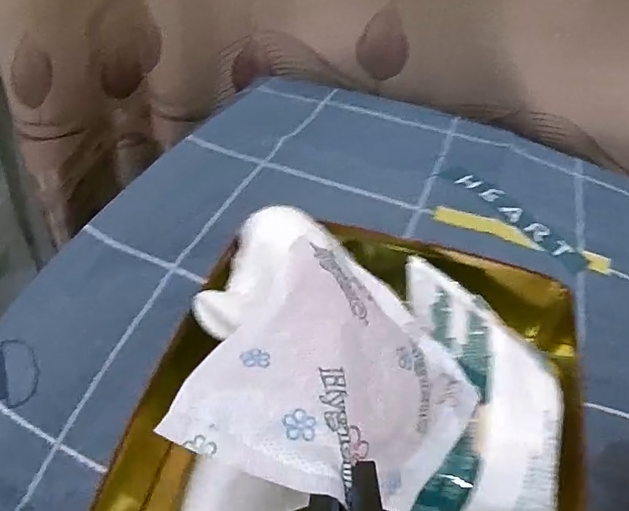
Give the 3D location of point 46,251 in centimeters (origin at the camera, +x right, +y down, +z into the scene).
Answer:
(-42.9, -2.3, 69.6)

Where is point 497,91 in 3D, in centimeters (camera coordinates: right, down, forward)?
(17.1, -16.4, 42.5)

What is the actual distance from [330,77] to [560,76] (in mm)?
230

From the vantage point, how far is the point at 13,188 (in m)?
0.591

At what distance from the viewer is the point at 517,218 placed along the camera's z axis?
34.5 cm

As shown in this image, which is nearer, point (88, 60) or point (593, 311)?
point (593, 311)

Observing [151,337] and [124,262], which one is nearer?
[151,337]

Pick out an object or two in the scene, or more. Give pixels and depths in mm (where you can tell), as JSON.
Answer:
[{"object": "thin white flower-printed tissue packet", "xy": [320, 382]}, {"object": "gold tray", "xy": [568, 319], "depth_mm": 213}]

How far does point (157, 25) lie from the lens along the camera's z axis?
438mm

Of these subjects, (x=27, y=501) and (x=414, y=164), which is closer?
(x=27, y=501)

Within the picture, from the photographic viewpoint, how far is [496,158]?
0.404 meters

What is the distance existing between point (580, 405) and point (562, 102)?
1.102 ft

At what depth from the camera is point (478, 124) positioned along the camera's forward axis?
445 millimetres

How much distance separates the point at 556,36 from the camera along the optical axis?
1.205 feet

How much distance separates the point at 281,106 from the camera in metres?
0.449

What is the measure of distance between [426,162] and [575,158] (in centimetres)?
16.9

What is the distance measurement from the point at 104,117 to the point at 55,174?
0.101 meters

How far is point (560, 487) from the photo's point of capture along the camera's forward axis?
6.17 inches
